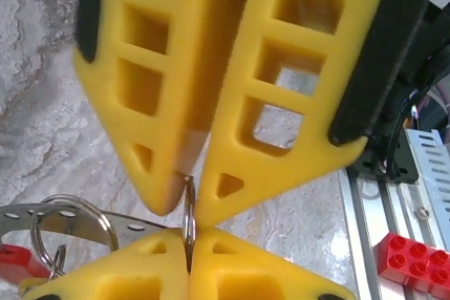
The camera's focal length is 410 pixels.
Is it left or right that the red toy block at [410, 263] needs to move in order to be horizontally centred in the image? left
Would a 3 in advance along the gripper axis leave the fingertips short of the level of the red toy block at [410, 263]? Yep.
